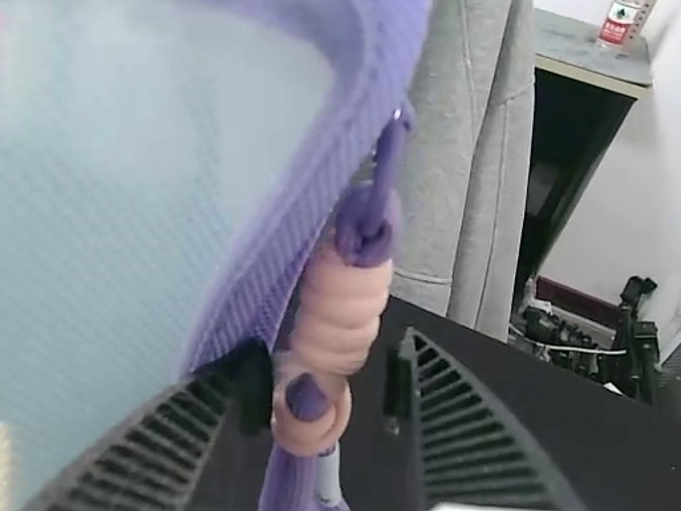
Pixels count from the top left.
How far does point (x=187, y=401) sit from point (x=477, y=187) in mm? Answer: Around 602 mm.
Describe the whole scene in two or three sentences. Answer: Two black ribbed gripper fingers are around a purple cord with a pinkish, ridged piece on it, next to pale mesh fabric with a purple edge. Behind them are grey cloth, a dark surface and some black equipment. A bottle with a red label stands on a raised surface at the upper right.
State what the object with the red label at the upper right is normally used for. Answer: It is a bottle, normally used for holding a drink or other liquid.
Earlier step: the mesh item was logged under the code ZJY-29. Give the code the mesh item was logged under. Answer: ZJY-29
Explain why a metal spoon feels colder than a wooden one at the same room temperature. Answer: Metal conducts heat away from the hand faster than wood does.
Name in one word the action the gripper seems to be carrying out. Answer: Grasping
How far would I have to move to get from point (x=676, y=503) to the small red-capped bottle at pixel (x=625, y=4) in a straight line in mm? Answer: About 1541 mm apart.
